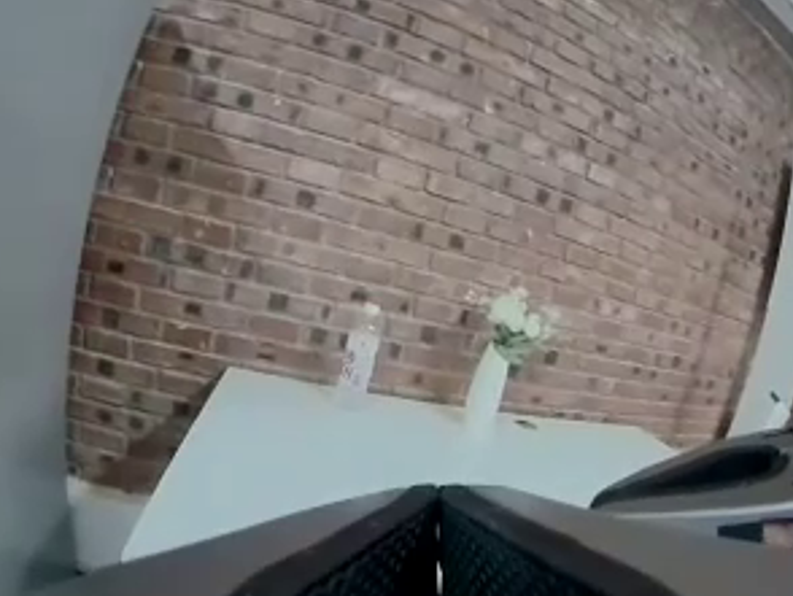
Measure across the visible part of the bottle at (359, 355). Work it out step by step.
True size ~ 21.0 cm
Endpoints: (348, 401), (373, 302)
Size in pixels = sqrt((373 - 348)**2 + (401 - 302)**2) = 102 px
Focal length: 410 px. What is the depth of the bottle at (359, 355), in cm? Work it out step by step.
Depth = focal length * true size / size in pixels = 410 * 21.0 / 102 = 84.4 cm
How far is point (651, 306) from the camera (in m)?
1.202
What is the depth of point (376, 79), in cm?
85.3
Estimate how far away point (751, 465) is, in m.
0.160
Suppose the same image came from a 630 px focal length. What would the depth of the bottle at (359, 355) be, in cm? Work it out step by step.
Depth = focal length * true size / size in pixels = 630 * 21.0 / 102 = 129.7 cm
